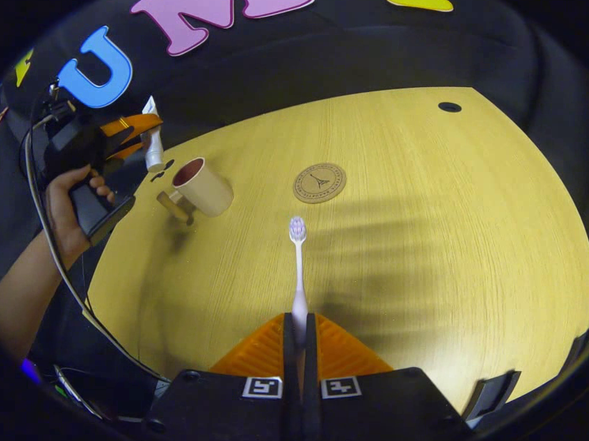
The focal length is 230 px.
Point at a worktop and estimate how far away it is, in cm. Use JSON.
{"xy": [439, 240], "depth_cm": 23.8}
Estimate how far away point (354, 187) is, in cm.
34.0
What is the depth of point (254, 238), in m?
0.355
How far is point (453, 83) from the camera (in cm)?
37.6
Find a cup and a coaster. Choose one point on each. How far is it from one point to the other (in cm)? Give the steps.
Cup: pixel (201, 185), depth ≈ 36.6 cm
Coaster: pixel (319, 183), depth ≈ 37.2 cm
Offset across the image ≈ 19.8 cm
Depth offset = 37.2 - 36.6 = 0.6 cm
Total distance = √(offset across the image² + depth offset²) = √(19.8² + 0.6²) = 19.8 cm
